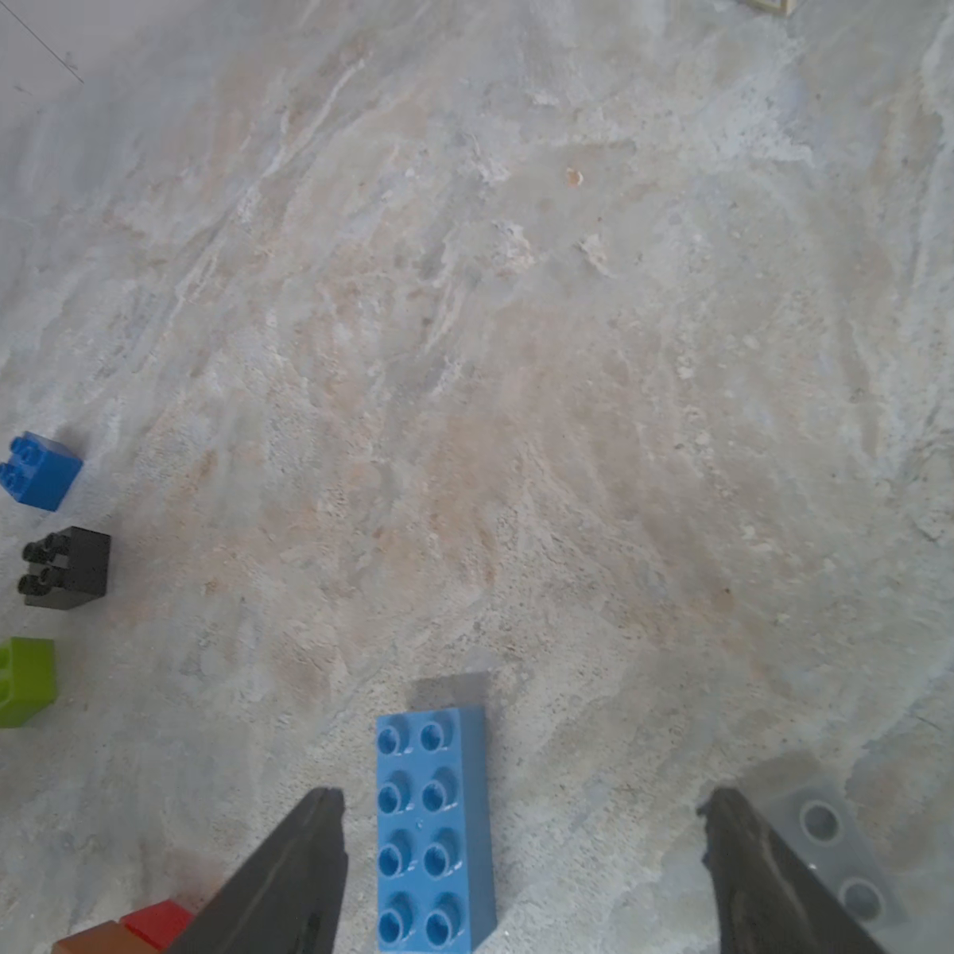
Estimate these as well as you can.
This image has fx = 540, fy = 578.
(1) Which direction, right or left, gets the long light blue brick at [432, 826] over to the grey brick at [835, 851]?
Solution: Right.
(2) Hey, if I nudge the gripper 3 centimetres forward, are the fingertips going to end up short of the long light blue brick at [432, 826]?
Solution: Yes.
